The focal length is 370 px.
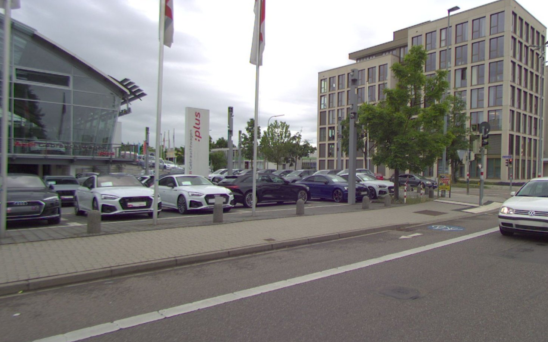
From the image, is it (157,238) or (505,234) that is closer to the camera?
(157,238)

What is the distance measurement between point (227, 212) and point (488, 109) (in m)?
53.7

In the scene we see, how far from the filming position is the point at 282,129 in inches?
1661

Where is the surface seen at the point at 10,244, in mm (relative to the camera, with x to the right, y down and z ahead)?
(-4762, 1297, 7118)

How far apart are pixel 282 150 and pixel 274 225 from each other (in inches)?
1273

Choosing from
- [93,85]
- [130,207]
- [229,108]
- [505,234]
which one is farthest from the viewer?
[93,85]

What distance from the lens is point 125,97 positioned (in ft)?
92.5

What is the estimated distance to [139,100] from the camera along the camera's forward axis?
91.7 feet

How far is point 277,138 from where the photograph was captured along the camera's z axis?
1636 inches

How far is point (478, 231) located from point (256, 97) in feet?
23.8

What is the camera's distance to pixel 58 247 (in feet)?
22.8

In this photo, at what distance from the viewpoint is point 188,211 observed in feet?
42.0

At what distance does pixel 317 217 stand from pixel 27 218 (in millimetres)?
7535

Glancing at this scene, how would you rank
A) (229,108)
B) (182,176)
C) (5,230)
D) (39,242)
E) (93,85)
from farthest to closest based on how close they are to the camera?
1. (93,85)
2. (229,108)
3. (182,176)
4. (5,230)
5. (39,242)

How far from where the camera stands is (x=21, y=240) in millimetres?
7605

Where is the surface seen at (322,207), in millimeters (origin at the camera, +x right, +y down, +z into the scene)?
(1977, 1413, 14907)

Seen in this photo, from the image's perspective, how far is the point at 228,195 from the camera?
13.2 metres

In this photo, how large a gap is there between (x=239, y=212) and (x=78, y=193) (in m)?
5.53

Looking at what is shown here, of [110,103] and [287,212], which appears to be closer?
[287,212]

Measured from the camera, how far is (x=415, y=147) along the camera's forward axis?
61.0 feet

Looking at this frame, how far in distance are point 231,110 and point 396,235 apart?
1837 centimetres

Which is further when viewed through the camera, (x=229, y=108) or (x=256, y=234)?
(x=229, y=108)

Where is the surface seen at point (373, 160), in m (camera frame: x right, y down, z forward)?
(4.69, -0.46, 17.21)
